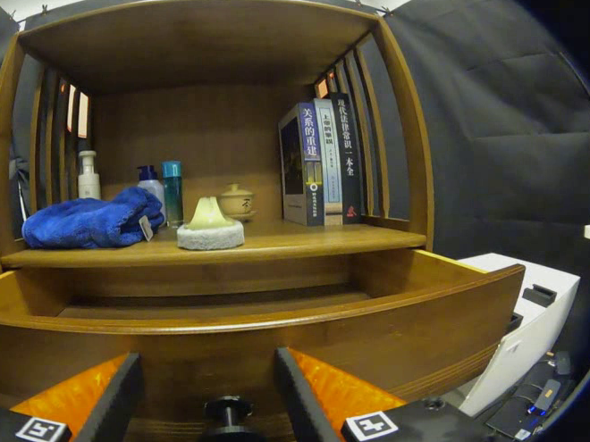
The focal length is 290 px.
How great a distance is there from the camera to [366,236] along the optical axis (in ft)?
1.292

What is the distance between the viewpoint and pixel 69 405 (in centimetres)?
6.1

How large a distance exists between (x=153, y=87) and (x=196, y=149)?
21.4cm

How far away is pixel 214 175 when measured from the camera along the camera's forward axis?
0.648 m

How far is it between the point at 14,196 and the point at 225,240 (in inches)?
42.00

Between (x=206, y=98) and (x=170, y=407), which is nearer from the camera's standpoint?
(x=170, y=407)

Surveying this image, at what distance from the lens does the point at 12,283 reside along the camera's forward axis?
0.215 meters

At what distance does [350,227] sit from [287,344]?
0.370m

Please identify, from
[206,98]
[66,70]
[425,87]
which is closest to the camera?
[66,70]

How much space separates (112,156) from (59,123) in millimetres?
195

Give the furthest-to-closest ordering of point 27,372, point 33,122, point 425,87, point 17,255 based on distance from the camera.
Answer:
point 425,87
point 33,122
point 17,255
point 27,372

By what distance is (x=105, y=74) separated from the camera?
0.439 metres

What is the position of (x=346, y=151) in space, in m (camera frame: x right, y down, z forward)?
(0.100, -0.144, 0.521)

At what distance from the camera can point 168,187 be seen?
53.6 centimetres

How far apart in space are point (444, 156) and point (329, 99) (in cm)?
104.5

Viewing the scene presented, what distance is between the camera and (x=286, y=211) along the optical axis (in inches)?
25.47

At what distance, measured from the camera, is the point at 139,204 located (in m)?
0.370

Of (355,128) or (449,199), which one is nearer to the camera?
(355,128)

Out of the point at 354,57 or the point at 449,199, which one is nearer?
the point at 354,57

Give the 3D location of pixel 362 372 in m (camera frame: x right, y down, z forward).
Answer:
(0.050, 0.106, 0.160)

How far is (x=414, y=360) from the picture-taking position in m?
0.174

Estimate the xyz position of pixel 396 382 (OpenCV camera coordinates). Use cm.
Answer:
(8.3, 12.5, 17.0)

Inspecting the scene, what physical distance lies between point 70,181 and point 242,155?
386mm
